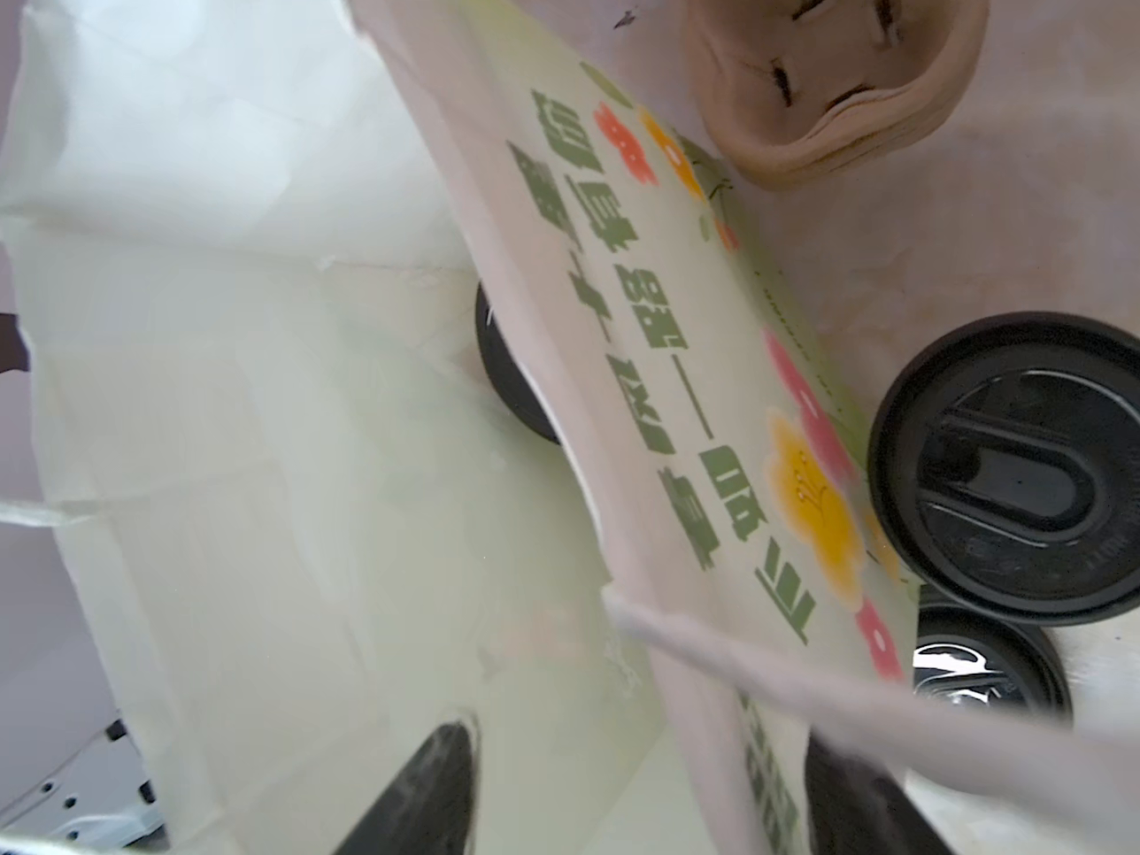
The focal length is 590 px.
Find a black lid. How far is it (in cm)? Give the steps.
Position in the image: (1046, 472)
Edge pixels: (1025, 620), (1067, 316)
Span in the image = sqrt((1067 - 1025)^2 + (620 - 316)^2) = 307 px
Real span ≈ 8.3 cm
Distance from the camera = focal length * real span / span in the image = 590 * 8.3 / 307 = 16.0 cm
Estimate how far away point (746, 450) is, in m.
0.14
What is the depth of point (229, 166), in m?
0.14
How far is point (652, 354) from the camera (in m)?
0.12
